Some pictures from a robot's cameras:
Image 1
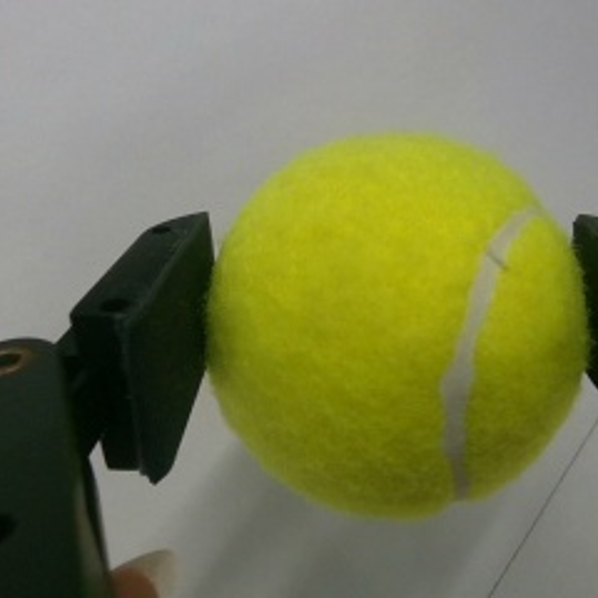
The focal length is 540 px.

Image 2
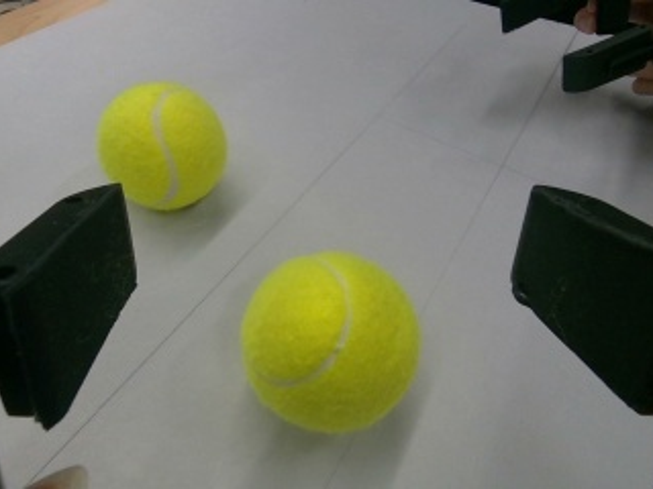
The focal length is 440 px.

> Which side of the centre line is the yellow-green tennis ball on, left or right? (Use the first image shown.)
right
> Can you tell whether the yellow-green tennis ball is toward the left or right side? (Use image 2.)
left
